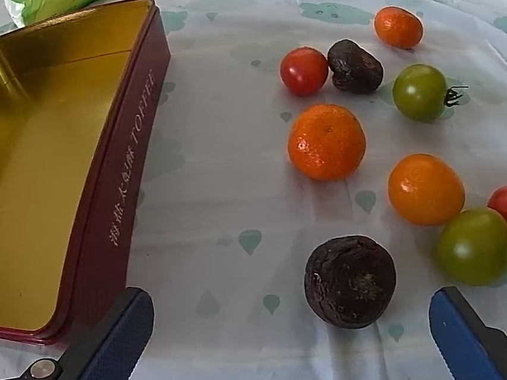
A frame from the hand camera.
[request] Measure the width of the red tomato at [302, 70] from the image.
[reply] around 3.0 cm
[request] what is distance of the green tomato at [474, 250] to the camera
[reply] around 14.5 cm
